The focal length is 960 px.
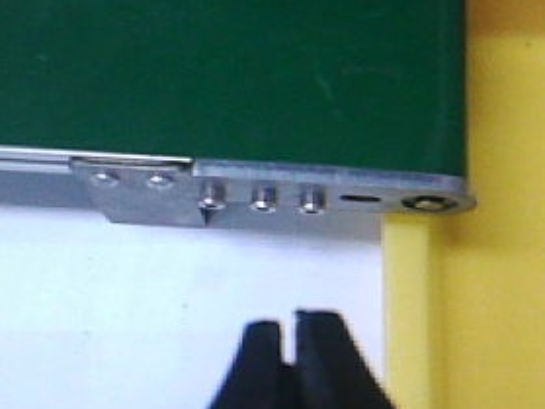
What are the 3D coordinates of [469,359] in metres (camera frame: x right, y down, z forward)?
(0.064, 0.050, 0.319)

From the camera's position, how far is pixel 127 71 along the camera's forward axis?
27.2 centimetres

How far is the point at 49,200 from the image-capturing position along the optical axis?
1.088 ft

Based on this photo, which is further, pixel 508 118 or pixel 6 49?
pixel 508 118

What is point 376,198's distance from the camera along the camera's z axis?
27.4 centimetres

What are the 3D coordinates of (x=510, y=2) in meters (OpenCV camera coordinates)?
(0.083, -0.070, 0.332)

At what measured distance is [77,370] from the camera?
12.61 inches

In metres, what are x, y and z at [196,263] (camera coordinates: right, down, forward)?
(-0.026, 0.020, 0.330)

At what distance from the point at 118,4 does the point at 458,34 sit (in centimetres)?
9.9

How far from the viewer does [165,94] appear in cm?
27.0

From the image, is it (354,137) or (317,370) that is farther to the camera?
(354,137)

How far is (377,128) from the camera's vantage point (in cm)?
26.8

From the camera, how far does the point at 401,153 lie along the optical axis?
0.872ft

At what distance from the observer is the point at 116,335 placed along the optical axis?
32.3 cm

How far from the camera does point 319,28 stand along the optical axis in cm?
27.5

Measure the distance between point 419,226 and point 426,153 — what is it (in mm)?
41

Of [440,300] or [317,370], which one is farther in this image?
[440,300]

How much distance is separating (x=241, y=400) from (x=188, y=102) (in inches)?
7.21

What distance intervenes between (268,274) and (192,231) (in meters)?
0.03

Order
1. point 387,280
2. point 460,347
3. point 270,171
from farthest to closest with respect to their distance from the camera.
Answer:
point 460,347 > point 387,280 > point 270,171

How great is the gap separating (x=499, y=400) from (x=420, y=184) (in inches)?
3.60

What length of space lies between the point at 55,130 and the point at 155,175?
0.03m

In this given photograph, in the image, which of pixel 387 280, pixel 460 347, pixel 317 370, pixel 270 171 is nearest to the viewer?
pixel 317 370
